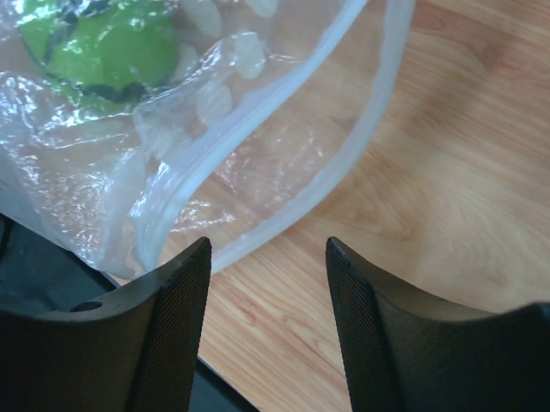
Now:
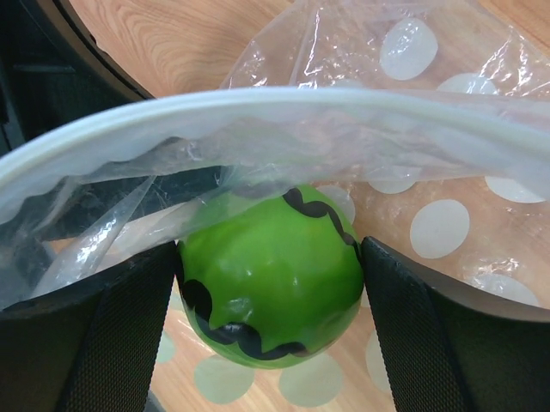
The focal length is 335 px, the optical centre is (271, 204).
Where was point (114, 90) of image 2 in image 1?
moved
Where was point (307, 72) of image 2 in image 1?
out of view
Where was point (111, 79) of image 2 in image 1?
moved
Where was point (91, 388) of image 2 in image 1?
on the gripper
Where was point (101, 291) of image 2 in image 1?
on the gripper
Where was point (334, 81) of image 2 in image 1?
out of view
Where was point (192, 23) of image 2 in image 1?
out of view
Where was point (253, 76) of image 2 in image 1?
out of view
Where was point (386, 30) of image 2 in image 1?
out of view
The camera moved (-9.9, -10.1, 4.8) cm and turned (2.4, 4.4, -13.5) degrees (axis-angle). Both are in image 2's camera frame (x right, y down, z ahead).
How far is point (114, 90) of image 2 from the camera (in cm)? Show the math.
Same point in image 1: it moved, so can't triangulate
Depth ≈ 11.1 cm
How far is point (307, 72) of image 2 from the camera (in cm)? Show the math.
Same point in image 1: out of view, so can't triangulate
Depth ≈ 19.0 cm
